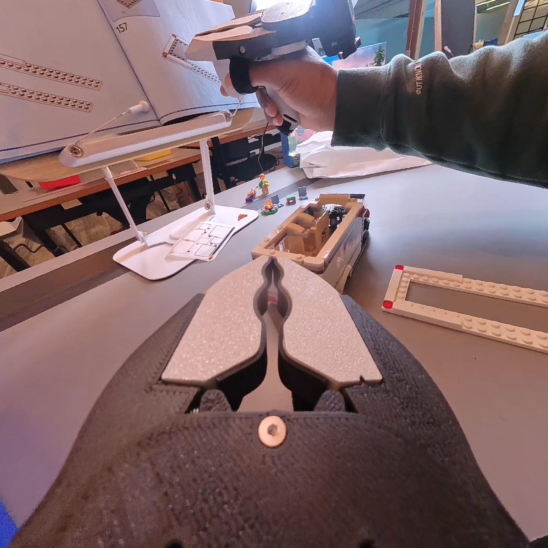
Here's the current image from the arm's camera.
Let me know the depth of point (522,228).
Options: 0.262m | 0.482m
0.262m
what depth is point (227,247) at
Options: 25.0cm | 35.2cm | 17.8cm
35.2cm
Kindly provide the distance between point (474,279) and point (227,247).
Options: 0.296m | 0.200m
0.296m
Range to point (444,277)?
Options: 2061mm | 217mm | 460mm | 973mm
217mm
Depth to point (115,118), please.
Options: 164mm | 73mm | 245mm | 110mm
245mm
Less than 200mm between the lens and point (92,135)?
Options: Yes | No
No
